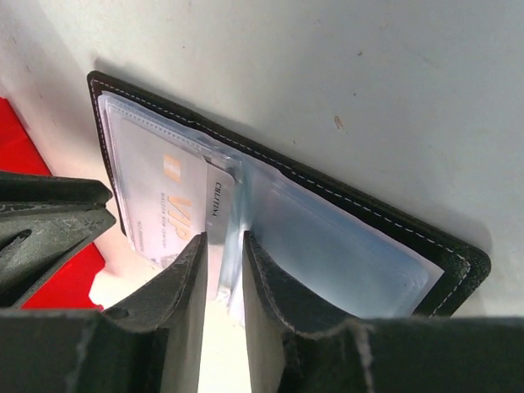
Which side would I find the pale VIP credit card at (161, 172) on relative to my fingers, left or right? Confirmed: left.
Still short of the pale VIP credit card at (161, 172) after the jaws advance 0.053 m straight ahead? no
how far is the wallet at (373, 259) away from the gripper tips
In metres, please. Close to 0.061 m.
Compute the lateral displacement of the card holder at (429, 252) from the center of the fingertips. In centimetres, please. Looks like 5.5 cm right.
